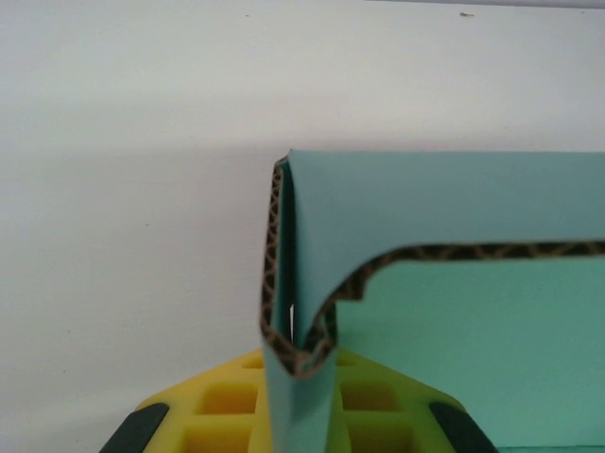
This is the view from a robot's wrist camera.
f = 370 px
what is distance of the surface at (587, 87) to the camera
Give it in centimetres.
42.7
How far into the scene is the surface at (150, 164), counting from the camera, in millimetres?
272
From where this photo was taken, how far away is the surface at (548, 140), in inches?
14.5
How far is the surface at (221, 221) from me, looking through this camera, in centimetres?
26.0
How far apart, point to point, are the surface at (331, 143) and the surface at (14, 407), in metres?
0.269
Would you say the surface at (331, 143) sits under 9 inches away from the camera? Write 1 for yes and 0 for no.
0
